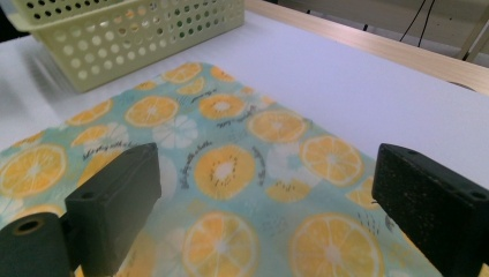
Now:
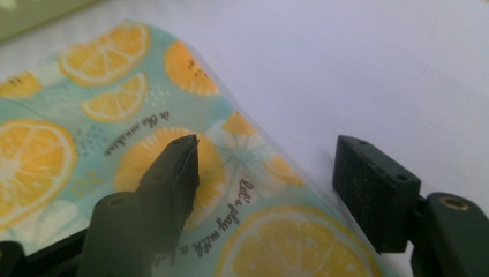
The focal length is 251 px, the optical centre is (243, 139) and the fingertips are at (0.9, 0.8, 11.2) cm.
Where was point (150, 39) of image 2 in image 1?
[202, 67]
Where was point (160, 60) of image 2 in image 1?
[209, 72]
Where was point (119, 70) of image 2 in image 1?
[190, 77]
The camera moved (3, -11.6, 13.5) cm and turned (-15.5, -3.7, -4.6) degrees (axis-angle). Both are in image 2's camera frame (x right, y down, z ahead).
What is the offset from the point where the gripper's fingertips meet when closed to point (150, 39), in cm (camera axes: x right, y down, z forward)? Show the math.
In image 1: (202, 67)
Lens distortion: small
Without the rotation = (202, 67) rotated by (15.5, 3.7, 4.6) degrees = (224, -17)
Shift in x = 224 - 150 = 74 px
Pixels from centre = 224 - 243 = -19 px
Depth = (focal length · move right - pixels from centre · move ahead) / shift = (251 · 3 - (-19) · 13.5) / 74 = (753 - (-256.5)) / 74 = 1009.5 / 74 = 13.6 cm
Right of the camera = (x - centre x) · depth / focal length = (150 - 243) · 13.6 / 251 = -5.0 cm
Down from the camera = (y - centre y) · depth / focal length = (39 - 139) · 13.6 / 251 = -5.4 cm
From the fingertips = (right, down, depth) - fingertips = (-5.0, -5.4, 13.6) - (0.9, 0.8, 11.2) = (-5.9, -6.2, 2.4) cm
If I closed now, would that point be between the fingertips? no
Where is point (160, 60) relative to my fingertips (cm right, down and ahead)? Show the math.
In image 1: (209, 72)
Lens distortion: small
Without the rotation = (209, 72) rotated by (15.5, 3.7, 4.6) degrees = (231, -10)
Shift in x = 231 - 160 = 71 px
Pixels from centre = 231 - 243 = -12 px
Depth = (focal length · move right - pixels from centre · move ahead) / shift = (251 · 3 - (-12) · 13.5) / 71 = (753 - (-162)) / 71 = 915 / 71 = 12.9 cm
Right of the camera = (x - centre x) · depth / focal length = (160 - 243) · 12.9 / 251 = -4.3 cm
Down from the camera = (y - centre y) · depth / focal length = (60 - 139) · 12.9 / 251 = -4.1 cm
From the fingertips = (right, down, depth) - fingertips = (-4.3, -4.1, 12.9) - (0.9, 0.8, 11.2) = (-5.2, -4.9, 1.7) cm
If I closed now, would that point be between the fingertips? no
